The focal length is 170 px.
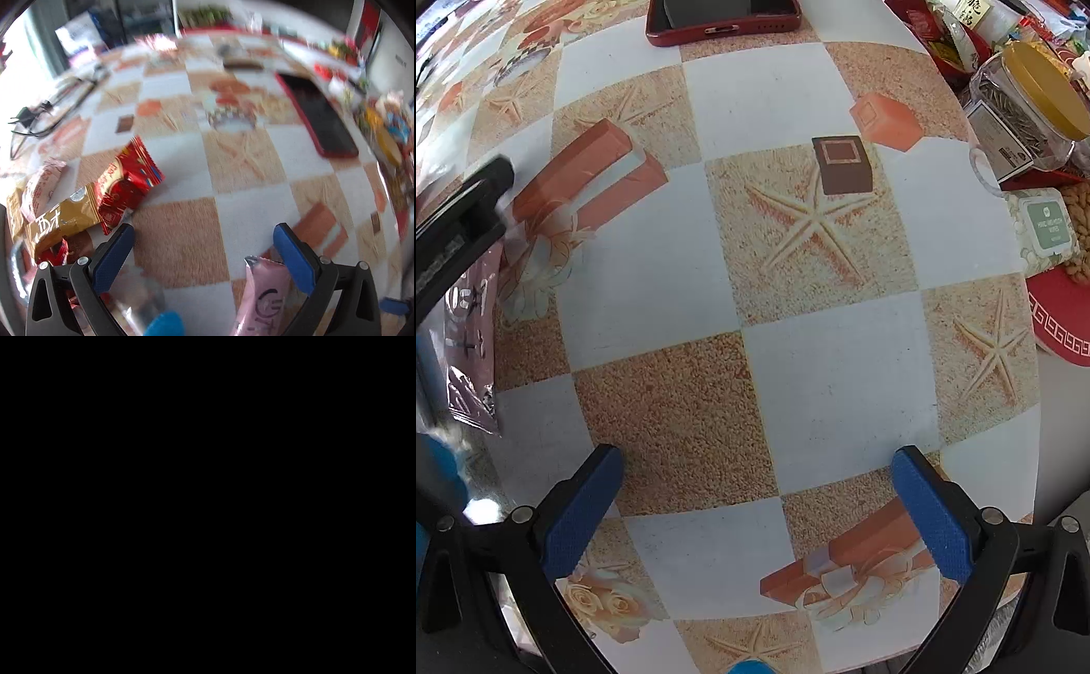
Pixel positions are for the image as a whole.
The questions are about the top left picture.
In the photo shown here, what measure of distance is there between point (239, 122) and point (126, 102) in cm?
13.8

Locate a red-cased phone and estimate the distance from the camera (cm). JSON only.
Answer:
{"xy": [318, 116], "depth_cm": 16.2}

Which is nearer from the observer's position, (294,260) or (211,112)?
(294,260)

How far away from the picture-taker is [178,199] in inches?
4.69

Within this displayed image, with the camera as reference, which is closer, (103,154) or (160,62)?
(103,154)

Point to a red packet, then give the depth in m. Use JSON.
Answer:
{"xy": [130, 180], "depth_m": 0.099}

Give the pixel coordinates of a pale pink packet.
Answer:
(41, 186)

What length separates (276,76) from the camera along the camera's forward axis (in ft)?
0.669

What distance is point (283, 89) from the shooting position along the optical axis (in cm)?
19.4

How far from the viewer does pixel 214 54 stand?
0.240 m

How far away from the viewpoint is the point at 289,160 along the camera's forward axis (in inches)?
5.43

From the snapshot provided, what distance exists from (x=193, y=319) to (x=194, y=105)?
0.194 meters

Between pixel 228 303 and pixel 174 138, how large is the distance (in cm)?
14.2

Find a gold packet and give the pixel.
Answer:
[60,223]

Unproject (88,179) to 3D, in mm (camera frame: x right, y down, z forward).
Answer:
(-111, 9, 125)

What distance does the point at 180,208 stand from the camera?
0.116m

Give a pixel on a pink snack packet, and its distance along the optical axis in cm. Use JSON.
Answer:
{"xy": [264, 297], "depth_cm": 7.3}

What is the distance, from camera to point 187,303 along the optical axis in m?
0.082

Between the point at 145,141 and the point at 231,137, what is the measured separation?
0.260 ft

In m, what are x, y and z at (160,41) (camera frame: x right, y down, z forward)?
(-0.095, -0.267, 0.259)

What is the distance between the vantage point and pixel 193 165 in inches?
5.24
